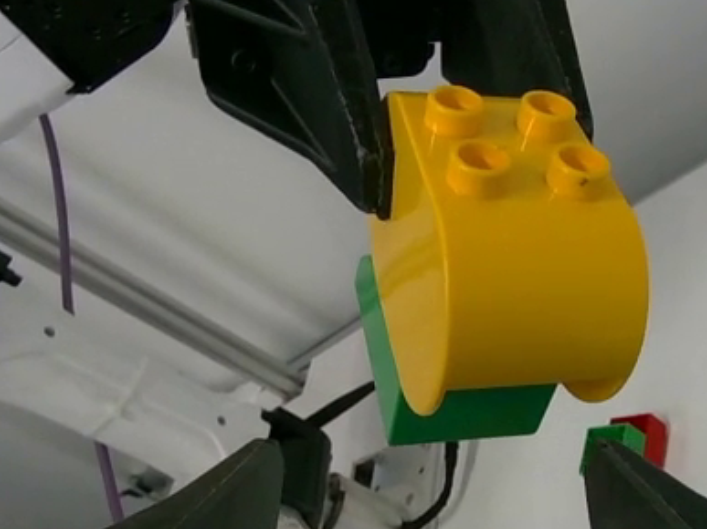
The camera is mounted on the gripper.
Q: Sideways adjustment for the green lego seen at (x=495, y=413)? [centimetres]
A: right by 1.2 cm
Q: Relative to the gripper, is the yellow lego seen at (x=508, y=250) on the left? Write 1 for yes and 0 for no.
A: 0
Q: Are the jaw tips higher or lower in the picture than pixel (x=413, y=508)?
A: higher
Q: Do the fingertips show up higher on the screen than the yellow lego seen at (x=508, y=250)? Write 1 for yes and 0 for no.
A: 0
